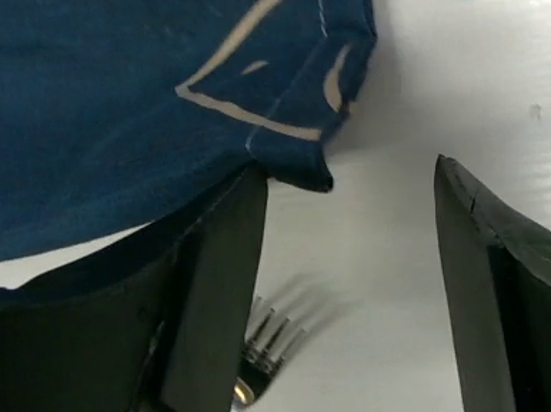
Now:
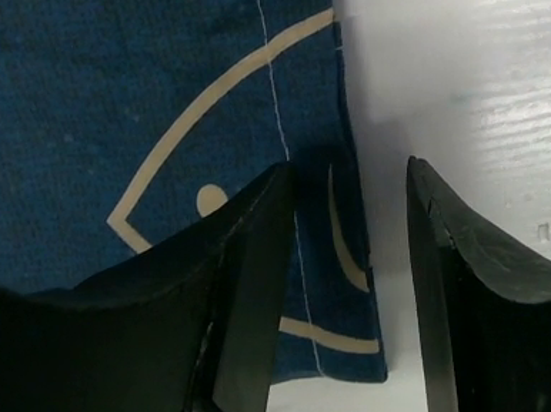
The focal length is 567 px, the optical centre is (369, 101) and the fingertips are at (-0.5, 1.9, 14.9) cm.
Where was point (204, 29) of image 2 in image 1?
out of view
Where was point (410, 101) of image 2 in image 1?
[425, 11]
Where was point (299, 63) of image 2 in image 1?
out of view
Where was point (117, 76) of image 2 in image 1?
out of view
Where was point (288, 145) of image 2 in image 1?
[326, 29]
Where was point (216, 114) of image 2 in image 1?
[276, 10]
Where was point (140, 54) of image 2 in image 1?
out of view
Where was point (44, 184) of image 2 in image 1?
[145, 67]
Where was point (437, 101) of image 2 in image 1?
[447, 0]
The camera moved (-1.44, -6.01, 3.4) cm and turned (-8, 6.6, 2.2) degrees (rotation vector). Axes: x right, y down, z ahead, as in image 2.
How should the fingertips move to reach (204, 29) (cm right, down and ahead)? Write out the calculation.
Same point in image 1: out of view, so can't triangulate
Depth by eye ≈ 14.3 cm
Right of the camera = (x − centre x) × depth / focal length = (204 − 369) × 14.3 / 567 = -4.2 cm
Down from the camera = (y − centre y) × depth / focal length = (29 − 101) × 14.3 / 567 = -1.8 cm
Offset = (right, down, depth) − fingertips = (-4.2, -1.8, 14.3) − (-0.5, 1.9, 14.9) = (-3.7, -3.7, -0.6) cm
Between the fingers? no
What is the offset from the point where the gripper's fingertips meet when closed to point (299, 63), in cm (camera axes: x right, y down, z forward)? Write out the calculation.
Same point in image 1: out of view, so can't triangulate
Depth by eye ≈ 14.3 cm
Right of the camera = (x − centre x) × depth / focal length = (299 − 369) × 14.3 / 567 = -1.8 cm
Down from the camera = (y − centre y) × depth / focal length = (63 − 101) × 14.3 / 567 = -1.0 cm
Offset = (right, down, depth) − fingertips = (-1.8, -1.0, 14.3) − (-0.5, 1.9, 14.9) = (-1.3, -2.9, -0.6) cm
Between the fingers? no
